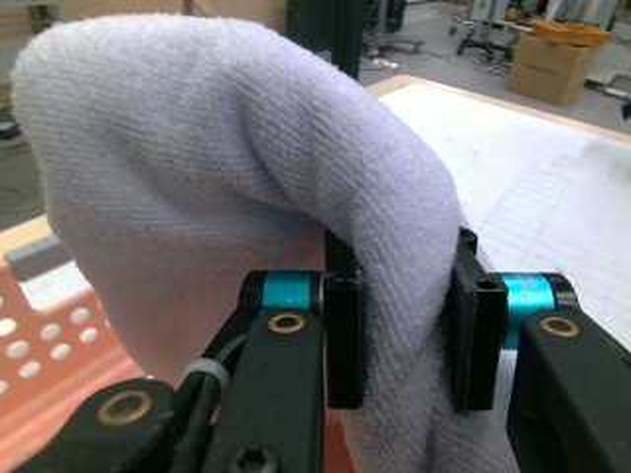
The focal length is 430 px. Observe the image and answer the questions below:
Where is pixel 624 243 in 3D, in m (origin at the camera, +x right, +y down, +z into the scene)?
(0.297, 0.007, 0.384)

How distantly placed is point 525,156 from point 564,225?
0.156 metres

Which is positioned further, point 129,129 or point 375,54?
point 375,54

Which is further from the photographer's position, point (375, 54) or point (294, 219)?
point (375, 54)

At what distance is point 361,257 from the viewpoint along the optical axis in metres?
0.080

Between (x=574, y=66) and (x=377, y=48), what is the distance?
1504 mm

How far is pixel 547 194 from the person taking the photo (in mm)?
454

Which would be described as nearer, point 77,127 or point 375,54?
point 77,127

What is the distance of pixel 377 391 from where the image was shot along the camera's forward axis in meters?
0.080

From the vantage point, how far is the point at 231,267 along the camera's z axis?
103 millimetres

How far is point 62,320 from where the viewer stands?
0.243 m

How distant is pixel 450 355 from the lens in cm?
8.2

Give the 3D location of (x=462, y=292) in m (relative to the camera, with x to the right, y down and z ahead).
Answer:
(0.027, 0.010, 0.076)

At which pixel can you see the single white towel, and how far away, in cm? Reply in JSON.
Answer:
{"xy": [233, 186], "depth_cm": 9.0}

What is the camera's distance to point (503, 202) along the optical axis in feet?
1.433

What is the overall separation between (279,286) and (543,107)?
9.907 feet

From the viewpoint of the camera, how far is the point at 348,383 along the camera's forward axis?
8.0 cm

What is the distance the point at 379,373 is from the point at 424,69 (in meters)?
3.368
